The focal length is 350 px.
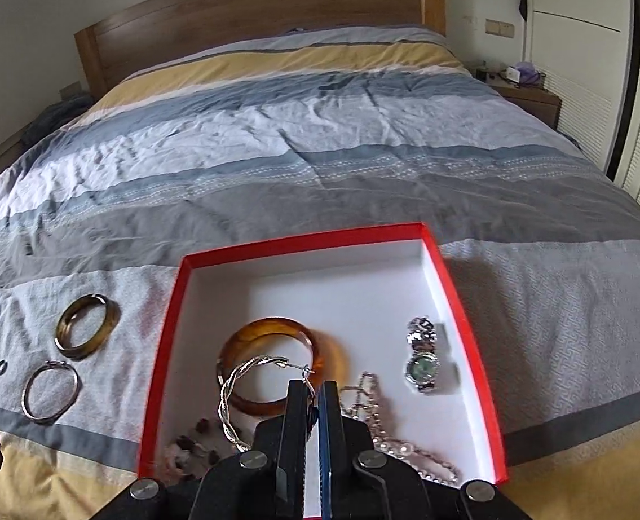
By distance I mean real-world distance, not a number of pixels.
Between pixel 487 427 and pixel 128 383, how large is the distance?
0.263 meters

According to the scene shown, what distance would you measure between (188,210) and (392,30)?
1286 mm

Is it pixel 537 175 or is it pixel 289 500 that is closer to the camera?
pixel 289 500

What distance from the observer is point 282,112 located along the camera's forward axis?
0.709 metres

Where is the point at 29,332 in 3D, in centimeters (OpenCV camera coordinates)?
(-32.8, 7.0, 28.4)

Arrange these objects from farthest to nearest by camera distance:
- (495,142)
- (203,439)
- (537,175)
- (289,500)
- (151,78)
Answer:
(151,78)
(495,142)
(537,175)
(203,439)
(289,500)

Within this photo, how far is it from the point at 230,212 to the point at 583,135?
1.524 metres

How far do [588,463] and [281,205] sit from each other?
0.387m

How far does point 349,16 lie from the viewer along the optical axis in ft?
4.369

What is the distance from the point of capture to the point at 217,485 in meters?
0.063

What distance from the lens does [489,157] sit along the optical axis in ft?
1.566

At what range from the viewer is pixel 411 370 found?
0.713 ft

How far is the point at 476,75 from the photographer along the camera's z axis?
1.353 metres

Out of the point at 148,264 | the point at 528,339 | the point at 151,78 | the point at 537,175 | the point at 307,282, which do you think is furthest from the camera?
the point at 151,78

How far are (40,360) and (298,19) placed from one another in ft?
5.416

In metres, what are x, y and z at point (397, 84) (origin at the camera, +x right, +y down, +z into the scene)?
(0.215, -0.492, 0.867)

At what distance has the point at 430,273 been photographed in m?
0.268

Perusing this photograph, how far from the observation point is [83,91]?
4.922ft

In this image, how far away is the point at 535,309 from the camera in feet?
0.804

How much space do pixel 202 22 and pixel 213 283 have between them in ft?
5.353

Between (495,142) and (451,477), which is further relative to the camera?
(495,142)

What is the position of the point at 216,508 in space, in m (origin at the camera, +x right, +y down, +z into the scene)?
(-0.021, 0.050, 0.055)

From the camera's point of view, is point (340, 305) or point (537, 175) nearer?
point (340, 305)
